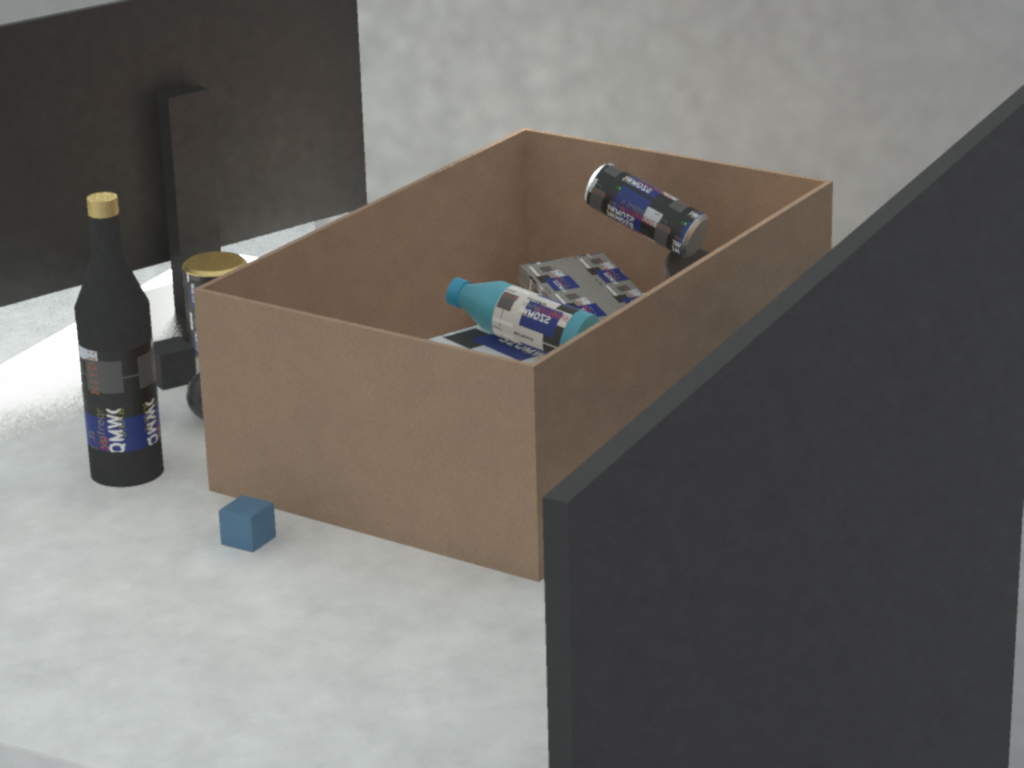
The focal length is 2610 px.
**Question:** I want to know how far the can at pixel (647, 210) is from the camera. In m, please. Round it. Digits only.
**Answer:** 2.8

**Question:** Now determine: the cube at pixel (174, 362) or the point at (665, 411), which is farther from the camera?
**Answer:** cube at pixel (174, 362)

**Question:** which is deeper the point at (620, 653) or the bottle at pixel (519, 313)
**Answer:** bottle at pixel (519, 313)

**Question:** Which one's further back, the point at (364, 663) or the point at (409, 320)?
**Answer:** point at (409, 320)

**Question:** distance from camera to the point at (420, 328) (m)? Round it. Digits only.
**Answer:** 2.9

**Question:** Work out how far the point at (726, 180) is from the camera's viewpoint. In m, please. Round it. Digits only.
**Answer:** 2.9

